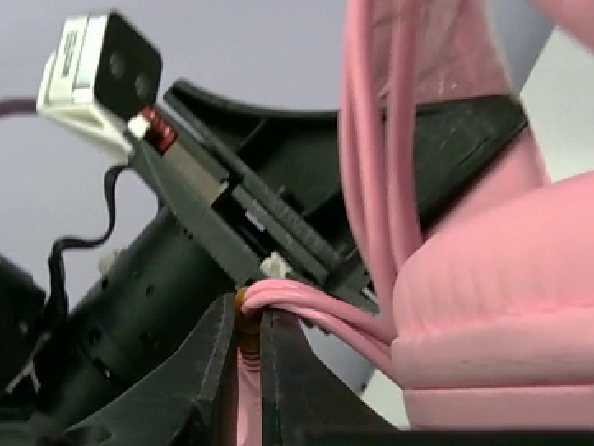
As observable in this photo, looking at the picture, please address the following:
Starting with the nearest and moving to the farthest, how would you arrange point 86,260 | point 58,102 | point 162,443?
1. point 162,443
2. point 58,102
3. point 86,260

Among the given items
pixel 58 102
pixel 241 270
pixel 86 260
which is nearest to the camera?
pixel 241 270

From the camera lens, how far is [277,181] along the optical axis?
0.227 m

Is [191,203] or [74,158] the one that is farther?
[74,158]

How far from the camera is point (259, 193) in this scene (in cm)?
21.7

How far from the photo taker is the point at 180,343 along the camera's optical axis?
22.6 cm

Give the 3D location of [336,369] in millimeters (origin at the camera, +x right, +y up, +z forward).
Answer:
(42, -157, 699)

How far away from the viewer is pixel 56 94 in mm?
249

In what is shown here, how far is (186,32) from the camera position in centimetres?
64.3

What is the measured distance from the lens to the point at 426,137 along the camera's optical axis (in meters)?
0.214

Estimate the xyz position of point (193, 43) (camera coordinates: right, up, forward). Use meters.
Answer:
(-0.103, 0.178, 0.645)

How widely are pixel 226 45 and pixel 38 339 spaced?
1.585ft

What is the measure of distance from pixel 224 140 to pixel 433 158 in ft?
0.244

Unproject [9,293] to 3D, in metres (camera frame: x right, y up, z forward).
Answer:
(-0.096, -0.023, 0.212)

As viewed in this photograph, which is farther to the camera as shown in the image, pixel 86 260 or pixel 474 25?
pixel 86 260

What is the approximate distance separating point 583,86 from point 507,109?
379mm

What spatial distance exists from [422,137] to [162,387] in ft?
0.476

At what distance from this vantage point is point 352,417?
0.264 feet

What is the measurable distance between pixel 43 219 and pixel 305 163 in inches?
18.82

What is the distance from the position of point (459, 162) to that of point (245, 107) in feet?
0.248

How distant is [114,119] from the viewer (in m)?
0.248

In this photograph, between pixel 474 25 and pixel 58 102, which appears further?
pixel 58 102

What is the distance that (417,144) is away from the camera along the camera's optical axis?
0.213 meters
